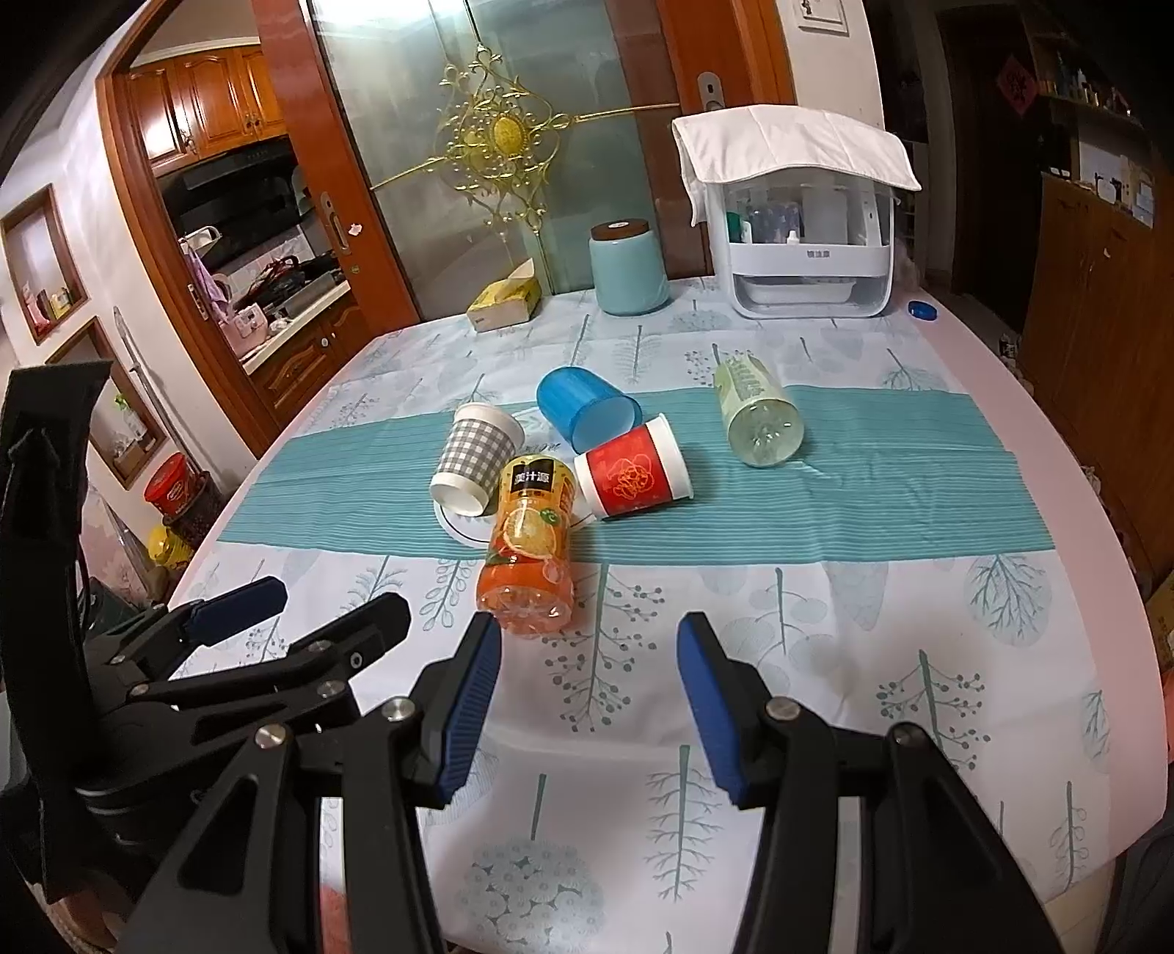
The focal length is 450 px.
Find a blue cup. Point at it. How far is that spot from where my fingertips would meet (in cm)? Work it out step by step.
Where the fingertips would meet: at (592, 629), depth ~ 12.9 cm
Blue cup: at (585, 409), depth ~ 37.8 cm
Forward = object depth - fingertip depth = 37.8 - 12.9 = 24.9 cm
Right of the fingertips ~ -0.4 cm
Down from the fingertips ~ -11.9 cm
Total distance = sqrt(forward**2 + right**2 + down**2) = sqrt(24.9**2 + (-0.4)**2 + (-11.9)**2) = 27.6 cm
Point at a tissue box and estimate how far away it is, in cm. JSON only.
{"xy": [507, 303], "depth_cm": 67.3}
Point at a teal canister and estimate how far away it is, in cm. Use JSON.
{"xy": [629, 276], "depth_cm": 58.1}
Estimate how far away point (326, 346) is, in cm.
152.2
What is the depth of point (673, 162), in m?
0.597
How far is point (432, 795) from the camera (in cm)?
6.6
